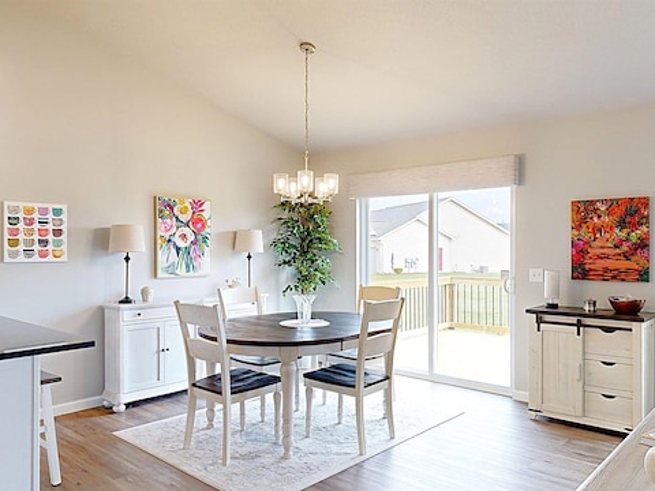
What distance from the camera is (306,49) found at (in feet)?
13.0

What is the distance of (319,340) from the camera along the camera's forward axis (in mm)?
3156

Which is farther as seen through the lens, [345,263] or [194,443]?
[345,263]

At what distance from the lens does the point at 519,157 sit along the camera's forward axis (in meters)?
4.57

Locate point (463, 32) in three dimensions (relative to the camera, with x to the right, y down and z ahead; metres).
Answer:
(0.89, -1.40, 3.43)

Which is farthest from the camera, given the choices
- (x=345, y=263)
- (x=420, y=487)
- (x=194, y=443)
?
(x=345, y=263)

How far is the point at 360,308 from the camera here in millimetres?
4599

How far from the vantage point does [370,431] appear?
3717 millimetres

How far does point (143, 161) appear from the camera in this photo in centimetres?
471

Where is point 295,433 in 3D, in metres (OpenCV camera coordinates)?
(-0.23, 1.34, 3.70)

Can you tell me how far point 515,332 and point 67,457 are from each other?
3.64 m

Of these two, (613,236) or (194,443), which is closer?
(194,443)

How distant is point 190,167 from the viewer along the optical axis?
16.6 ft

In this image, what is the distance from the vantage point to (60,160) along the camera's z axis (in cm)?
419

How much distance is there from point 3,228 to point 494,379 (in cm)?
433

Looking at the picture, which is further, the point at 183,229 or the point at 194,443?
the point at 183,229

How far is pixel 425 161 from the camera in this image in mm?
5137

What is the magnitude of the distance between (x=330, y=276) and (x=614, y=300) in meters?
2.92

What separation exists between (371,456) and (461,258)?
237cm

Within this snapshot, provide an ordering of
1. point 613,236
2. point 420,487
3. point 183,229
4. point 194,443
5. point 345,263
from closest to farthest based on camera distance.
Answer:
point 420,487 → point 194,443 → point 613,236 → point 183,229 → point 345,263

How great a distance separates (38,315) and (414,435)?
3.02 metres

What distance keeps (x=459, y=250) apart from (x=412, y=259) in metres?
0.54

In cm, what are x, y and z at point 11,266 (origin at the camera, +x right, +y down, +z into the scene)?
(-243, 16, 393)
